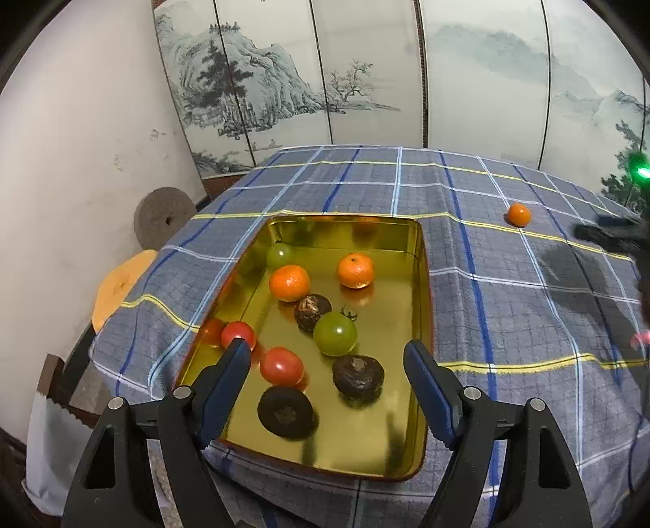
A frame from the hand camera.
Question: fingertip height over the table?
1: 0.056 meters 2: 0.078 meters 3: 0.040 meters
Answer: 2: 0.078 meters

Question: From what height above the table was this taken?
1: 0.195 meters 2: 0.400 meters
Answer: 1: 0.195 meters

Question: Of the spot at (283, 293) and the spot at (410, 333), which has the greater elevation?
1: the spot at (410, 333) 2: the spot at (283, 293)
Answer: 2: the spot at (283, 293)

